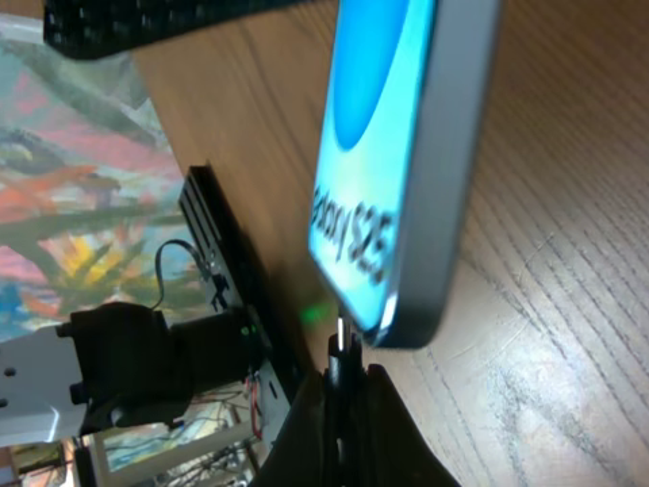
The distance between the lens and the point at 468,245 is 9 inches.
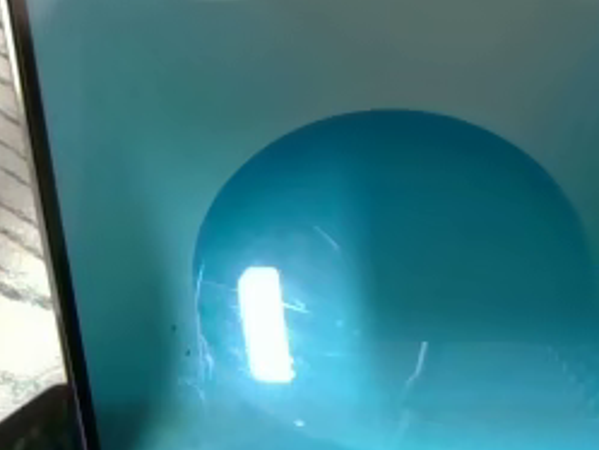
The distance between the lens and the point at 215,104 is 3 inches.
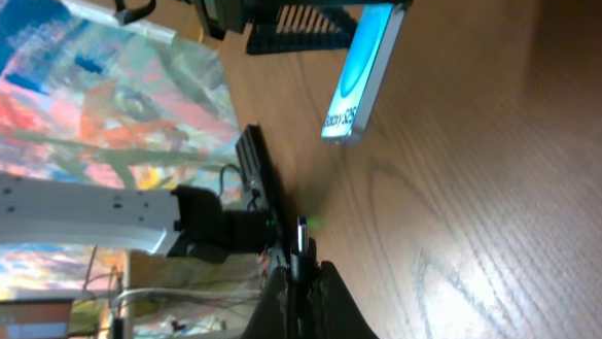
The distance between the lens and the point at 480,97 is 11 inches.
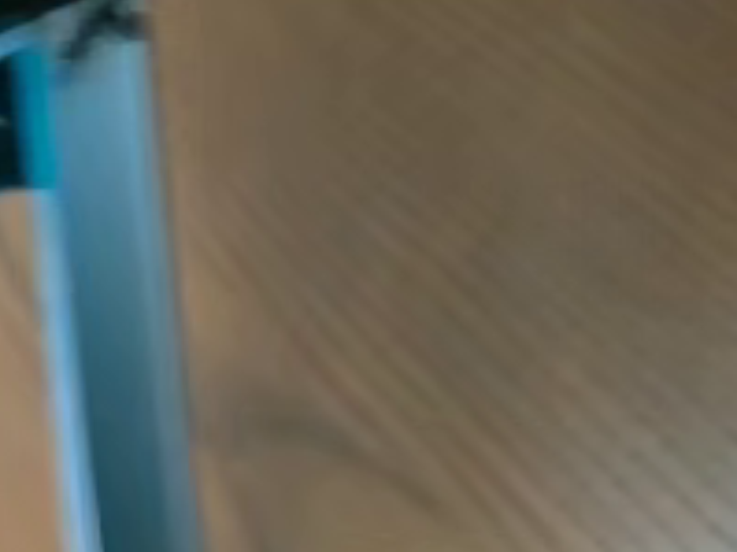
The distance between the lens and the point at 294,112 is 12 inches.
